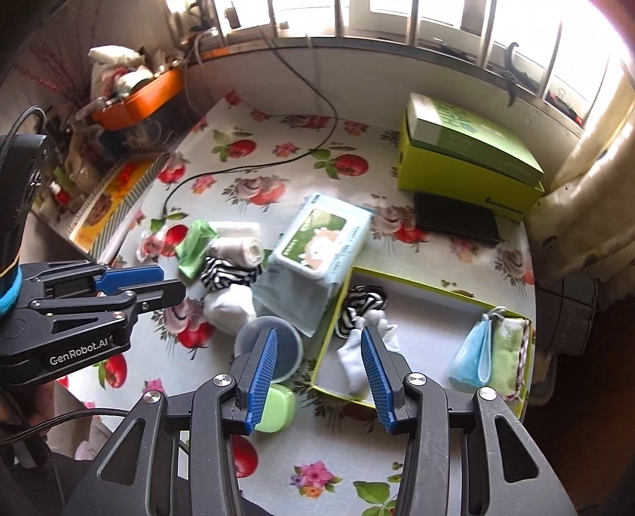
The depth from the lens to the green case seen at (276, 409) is 20.7 cm.
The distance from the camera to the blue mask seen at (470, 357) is 24.3 cm.
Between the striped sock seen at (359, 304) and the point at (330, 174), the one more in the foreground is the striped sock seen at (359, 304).
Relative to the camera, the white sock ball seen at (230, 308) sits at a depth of 26.1 cm.
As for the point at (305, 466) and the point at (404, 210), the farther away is the point at (404, 210).
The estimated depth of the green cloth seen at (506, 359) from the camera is 22.9 cm.
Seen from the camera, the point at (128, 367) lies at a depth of 28.2 cm.
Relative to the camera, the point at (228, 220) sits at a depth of 38.8 cm.
